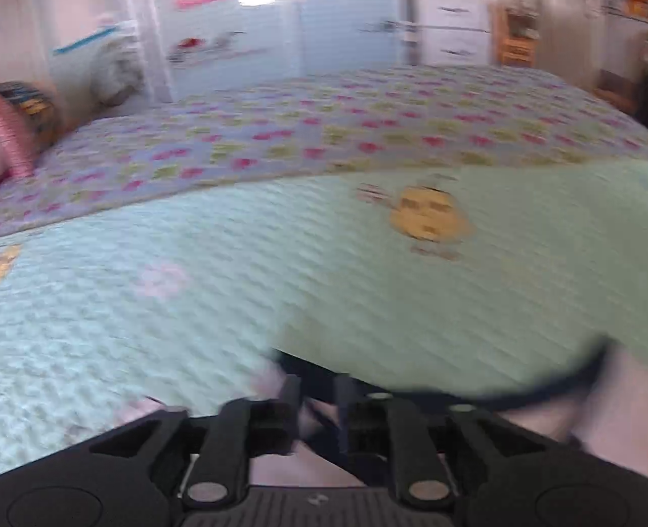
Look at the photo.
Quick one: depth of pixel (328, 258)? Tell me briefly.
Somewhere near 33.0 centimetres.
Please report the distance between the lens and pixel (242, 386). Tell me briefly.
23.8 centimetres.
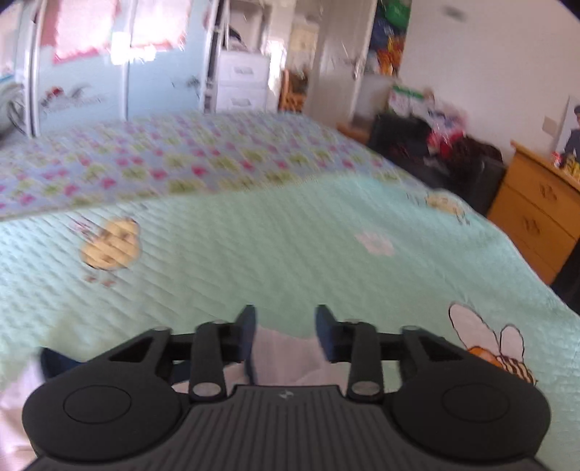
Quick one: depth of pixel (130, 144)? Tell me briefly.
Somewhere near 53.2 centimetres.
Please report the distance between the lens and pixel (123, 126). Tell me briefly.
65.9 centimetres.
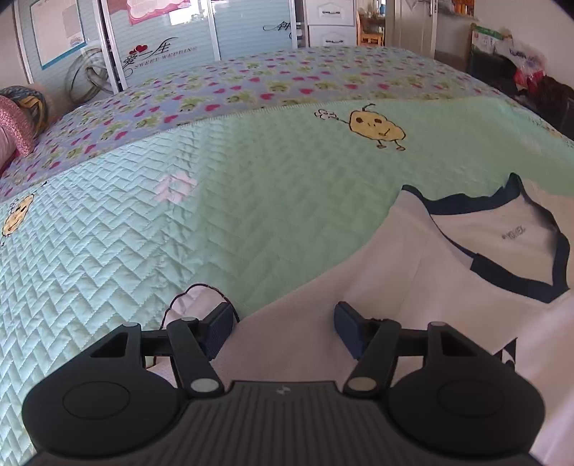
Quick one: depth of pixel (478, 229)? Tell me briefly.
Somewhere near 18.2 centimetres.
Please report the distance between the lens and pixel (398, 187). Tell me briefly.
23.1 centimetres.
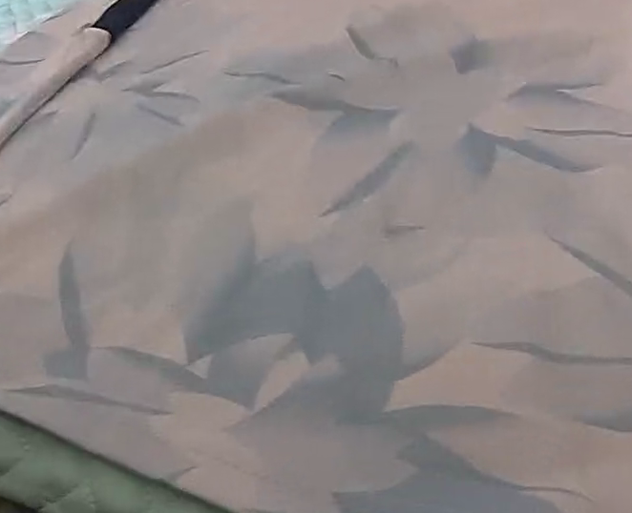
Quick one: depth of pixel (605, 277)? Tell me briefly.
Somewhere near 22.5 centimetres.
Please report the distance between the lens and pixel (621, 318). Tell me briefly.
21.1 centimetres.
